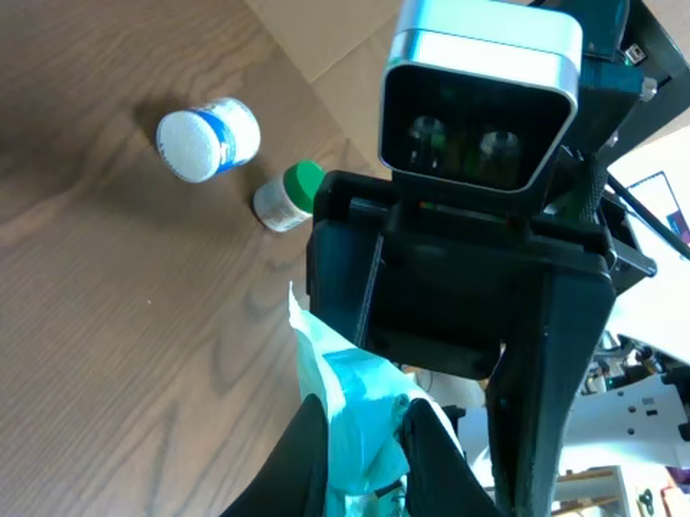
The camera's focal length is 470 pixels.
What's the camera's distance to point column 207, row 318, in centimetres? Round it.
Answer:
49 cm.
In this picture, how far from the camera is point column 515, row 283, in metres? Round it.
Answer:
0.14 m.
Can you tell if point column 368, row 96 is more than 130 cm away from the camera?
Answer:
No.
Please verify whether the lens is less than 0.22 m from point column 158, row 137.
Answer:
No.
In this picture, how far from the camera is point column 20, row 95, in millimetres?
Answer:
430 mm.
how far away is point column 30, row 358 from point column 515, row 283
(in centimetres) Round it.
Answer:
36 cm.
